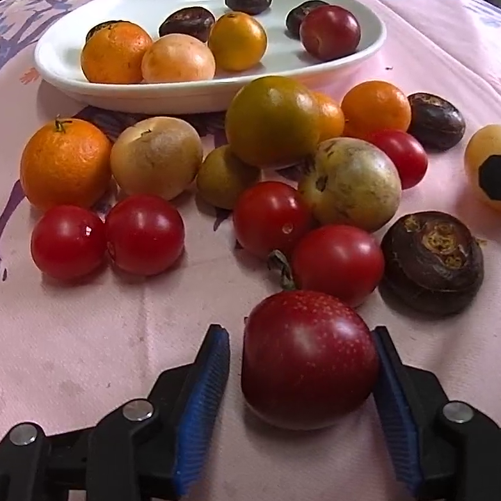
I'd like the distance from the camera to the dark red plum at pixel (309, 366). Use millimetres. Leave out the unit. Answer: 93
From this photo, how wide is the dark red plum at pixel (309, 366) (millimetres)? Leave out the unit. Answer: 36
